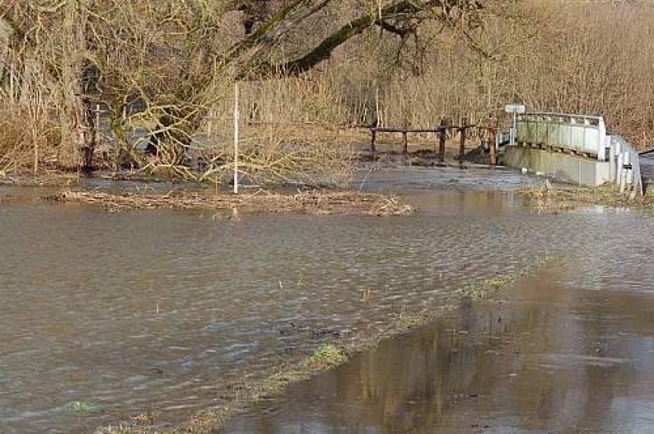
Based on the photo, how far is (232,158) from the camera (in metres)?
25.5

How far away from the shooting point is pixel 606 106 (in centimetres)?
5380

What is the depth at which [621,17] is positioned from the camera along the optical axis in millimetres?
57304

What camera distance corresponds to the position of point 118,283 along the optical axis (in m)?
13.0

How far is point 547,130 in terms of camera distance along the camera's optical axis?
114 ft

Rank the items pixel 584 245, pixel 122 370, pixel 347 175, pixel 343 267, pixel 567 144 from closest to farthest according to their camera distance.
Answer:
pixel 122 370 → pixel 343 267 → pixel 584 245 → pixel 347 175 → pixel 567 144

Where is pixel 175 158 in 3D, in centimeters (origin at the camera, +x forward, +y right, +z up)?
(2567, -303, 117)

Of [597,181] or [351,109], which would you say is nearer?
[597,181]

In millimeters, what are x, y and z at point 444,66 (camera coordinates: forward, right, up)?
(51237, 4672, 6024)

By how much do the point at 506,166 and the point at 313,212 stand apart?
61.3 feet

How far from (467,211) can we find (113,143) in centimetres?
1047

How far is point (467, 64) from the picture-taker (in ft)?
162

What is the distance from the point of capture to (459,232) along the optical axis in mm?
18877

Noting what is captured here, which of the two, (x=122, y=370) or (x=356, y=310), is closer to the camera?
(x=122, y=370)

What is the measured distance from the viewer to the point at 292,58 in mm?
32273

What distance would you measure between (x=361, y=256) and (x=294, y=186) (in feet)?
38.7

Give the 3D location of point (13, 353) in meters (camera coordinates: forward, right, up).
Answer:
(9.35, -2.30, -1.00)

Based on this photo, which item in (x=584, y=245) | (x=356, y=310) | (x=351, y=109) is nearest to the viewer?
(x=356, y=310)

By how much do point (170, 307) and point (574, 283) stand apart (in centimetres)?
451

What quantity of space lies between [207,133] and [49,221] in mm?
7525

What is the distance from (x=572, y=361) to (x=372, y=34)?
24394 millimetres

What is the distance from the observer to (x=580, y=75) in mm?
52866

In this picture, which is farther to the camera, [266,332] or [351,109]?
[351,109]
